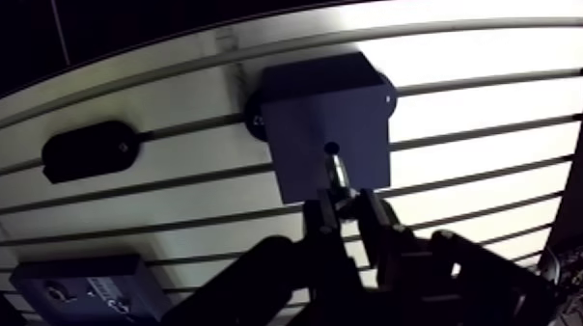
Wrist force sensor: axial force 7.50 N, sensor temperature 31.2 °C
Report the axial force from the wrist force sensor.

7.50 N

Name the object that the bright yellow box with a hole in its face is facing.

The box with a hole in its face is dark blue or purple rather than bright yellow, and it faces the metal peg in the gripper.

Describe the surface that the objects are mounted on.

They are mounted on a pale panel with long, dark parallel grooves.

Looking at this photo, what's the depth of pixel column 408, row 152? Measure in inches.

12.4

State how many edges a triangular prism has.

A triangular prism has nine edges.

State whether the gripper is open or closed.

The gripper is closed around a shiny metal piece.

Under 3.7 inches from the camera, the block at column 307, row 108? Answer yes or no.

No

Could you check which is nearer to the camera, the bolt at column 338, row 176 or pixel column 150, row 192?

bolt at column 338, row 176

